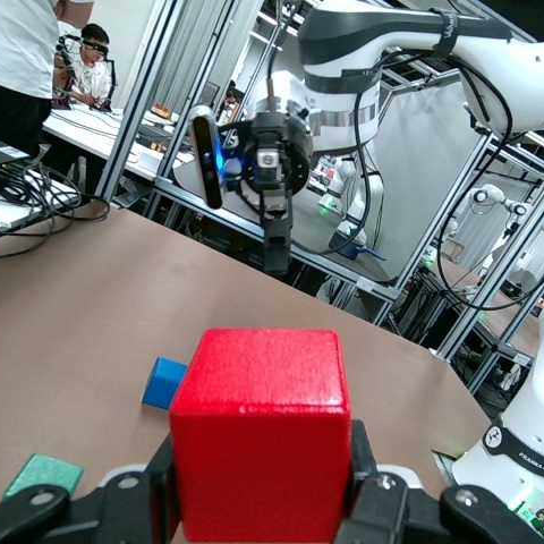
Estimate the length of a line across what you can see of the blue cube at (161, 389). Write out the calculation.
Physical size ≈ 6.6 cm
Opposite edges: (155, 405), (172, 361)
Size in pixels = √((172 − 155)² + (405 − 361)²) = 47 px
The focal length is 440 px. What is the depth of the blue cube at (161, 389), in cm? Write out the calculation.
Depth = focal length × physical size / size in pixels = 440 × 6.6 / 47 = 61.8 cm
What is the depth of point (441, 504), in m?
0.11
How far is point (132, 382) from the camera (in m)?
0.65
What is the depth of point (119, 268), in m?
0.97
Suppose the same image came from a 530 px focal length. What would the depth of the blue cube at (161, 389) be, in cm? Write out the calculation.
Depth = focal length × physical size / size in pixels = 530 × 6.6 / 47 = 74.4 cm
